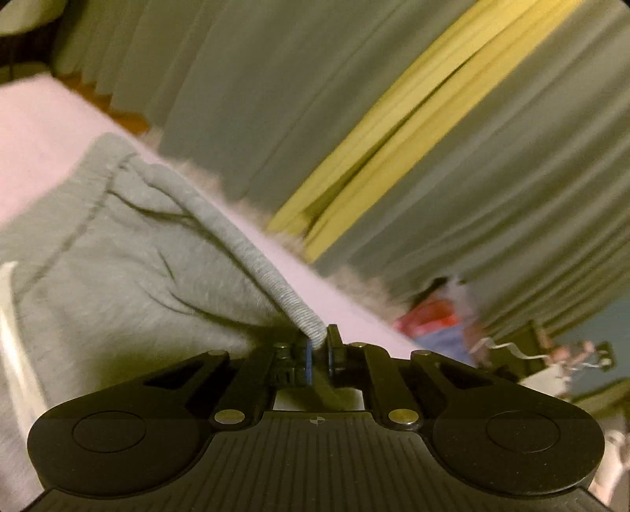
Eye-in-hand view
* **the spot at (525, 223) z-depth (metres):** 0.944
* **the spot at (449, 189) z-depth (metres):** 0.918
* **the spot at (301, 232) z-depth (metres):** 1.162
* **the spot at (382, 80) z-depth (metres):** 0.707
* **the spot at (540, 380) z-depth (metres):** 0.949
